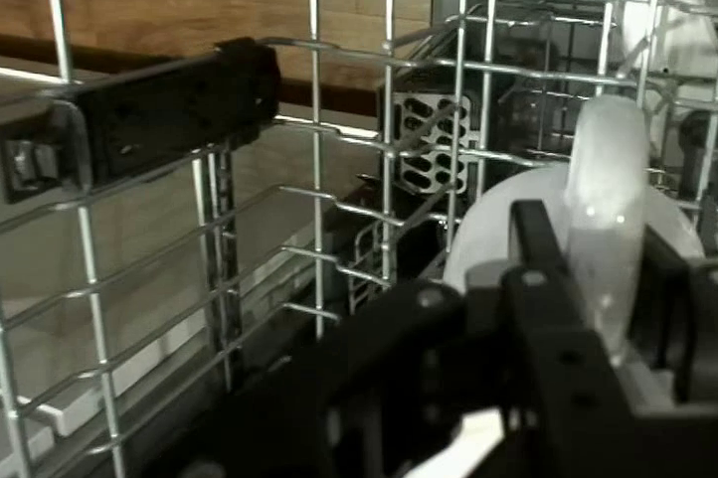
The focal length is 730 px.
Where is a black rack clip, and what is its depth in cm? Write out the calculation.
Location: (122, 124)
Edge pixels: (125, 73), (151, 169)
Apparent size = √((151 − 125)² + (169 − 73)²) = 99 px
Real size ≈ 4.6 cm
Depth = focal length × real size ÷ apparent size = 730 × 4.6 ÷ 99 = 33.9 cm
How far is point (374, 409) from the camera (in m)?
0.096
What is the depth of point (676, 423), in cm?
9.6
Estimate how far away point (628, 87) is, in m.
0.378
